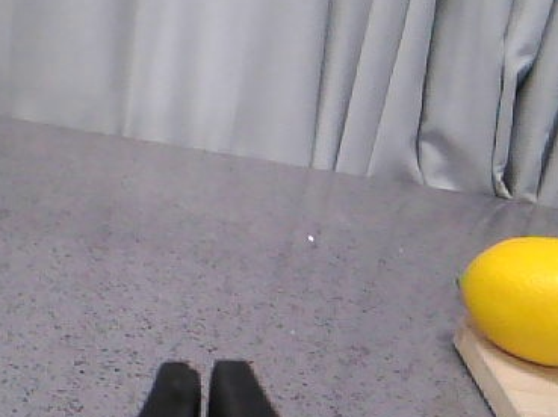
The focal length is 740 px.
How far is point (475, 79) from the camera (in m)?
0.723
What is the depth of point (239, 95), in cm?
75.2
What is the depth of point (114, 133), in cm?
77.4
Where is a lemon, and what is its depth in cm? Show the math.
Position in the image: (554, 301)
Opposite edges: (551, 237), (551, 364)
Apparent size = 364 − 237 = 127 px
Physical size ≈ 6.5 cm
Distance = focal length × physical size ÷ apparent size = 740 × 6.5 ÷ 127 = 37.9 cm
